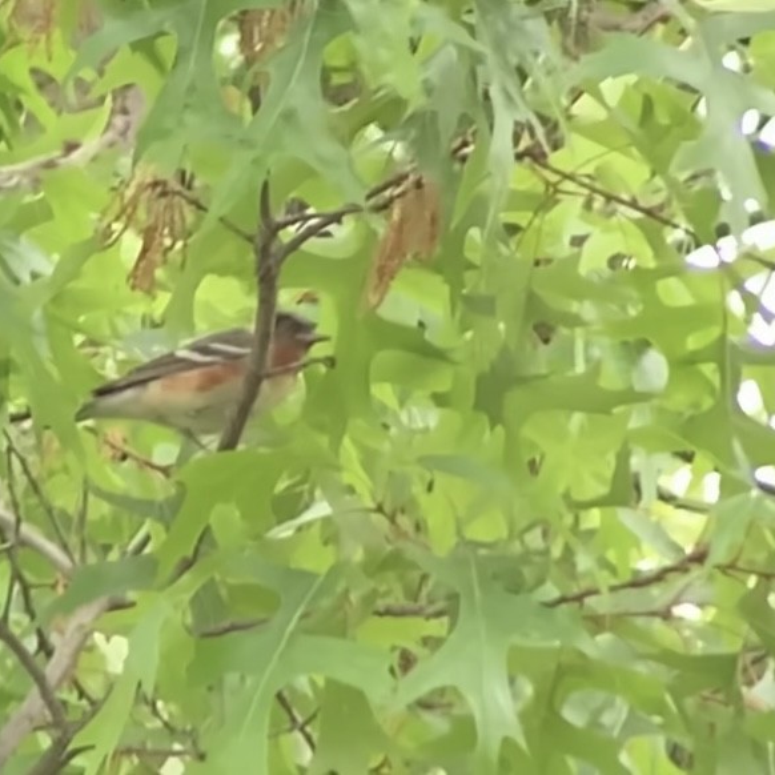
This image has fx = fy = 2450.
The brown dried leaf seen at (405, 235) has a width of 2.1 cm.
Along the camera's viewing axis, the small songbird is 146.3 cm out.
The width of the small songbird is 5.1 cm.
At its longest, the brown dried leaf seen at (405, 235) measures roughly 5.7 cm.
